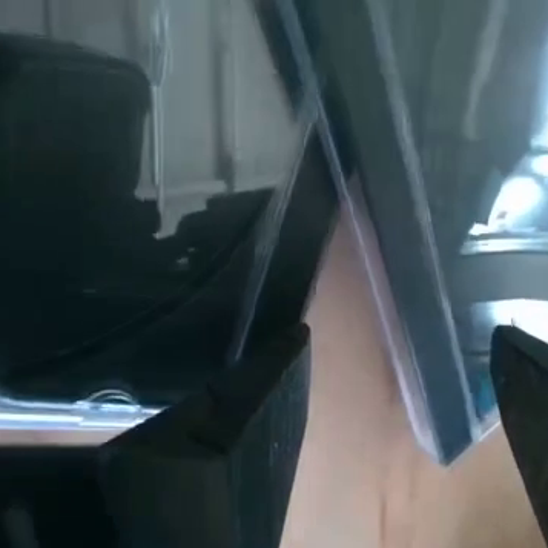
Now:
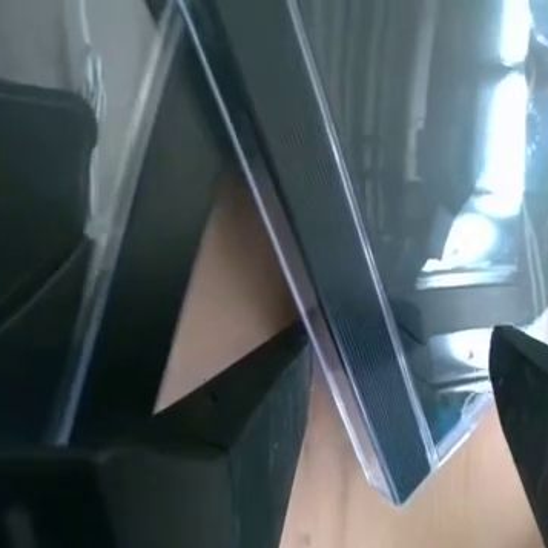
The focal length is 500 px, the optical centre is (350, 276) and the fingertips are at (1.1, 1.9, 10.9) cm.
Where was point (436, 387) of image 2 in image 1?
[477, 354]
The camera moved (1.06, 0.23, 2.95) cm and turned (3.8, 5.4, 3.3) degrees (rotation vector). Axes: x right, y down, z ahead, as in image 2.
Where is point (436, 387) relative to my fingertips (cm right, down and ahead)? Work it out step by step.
Same point in image 1: (477, 354)
Lens distortion: small
Corrected for the turn = (477, 354) rotated by (-3.8, -5.4, -3.3) degrees = (434, 380)
Parallax in y = 380 - 387 = -7 px, too small to triangulate
Estimated depth ≈ 12.6 cm
Right of the camera = (x - centre x) × depth / focal length = (436 - 350) × 12.6 / 500 = 2.2 cm
Down from the camera = (y - centre y) × depth / focal length = (387 - 276) × 12.6 / 500 = 2.8 cm
Offset = (right, down, depth) - fingertips = (2.2, 2.8, 12.6) - (1.1, 1.9, 10.9) = (1.1, 0.9, 1.7) cm
Is that point where the fingertips would close? maybe
